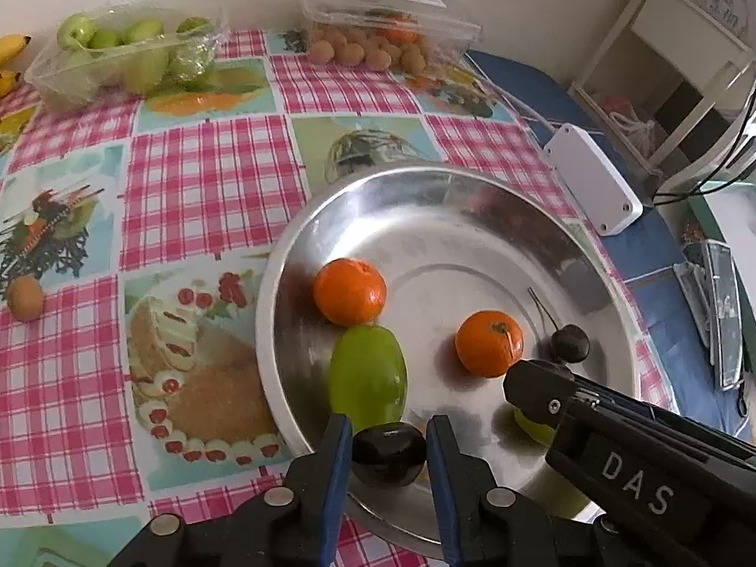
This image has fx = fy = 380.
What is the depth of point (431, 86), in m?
0.33
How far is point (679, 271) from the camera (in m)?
0.34
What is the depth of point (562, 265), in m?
0.24
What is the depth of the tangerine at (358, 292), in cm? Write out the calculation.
Actual size ≈ 3.5 cm
Opposite edges: (313, 292), (386, 292)
Size in pixels = 386 - 313 = 73 px
Depth = focal length * actual size / size in pixels = 380 * 3.5 / 73 = 18.2 cm
